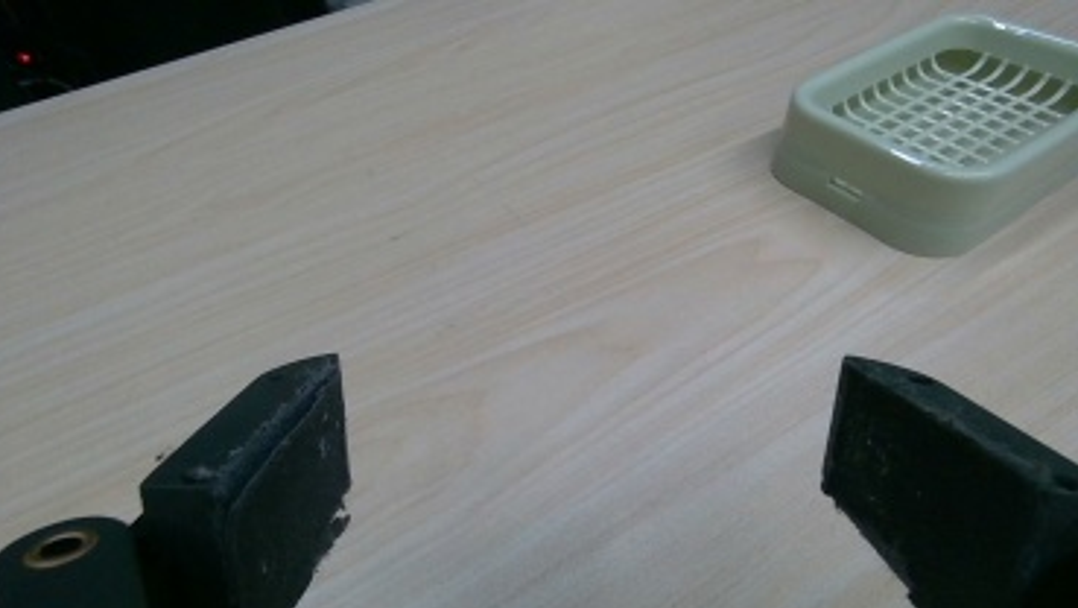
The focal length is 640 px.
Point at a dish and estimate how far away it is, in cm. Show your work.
Position in the image: (959, 130)
Edges: (804, 84), (1076, 175)
Apparent span = sqrt((1076 - 804)^2 + (175 - 84)^2) = 287 px
True span: about 10.8 cm
Distance from the camera = focal length * true span / apparent span = 640 * 10.8 / 287 = 24.1 cm
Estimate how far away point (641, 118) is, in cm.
30.8
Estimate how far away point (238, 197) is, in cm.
29.4
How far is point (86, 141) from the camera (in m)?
0.340
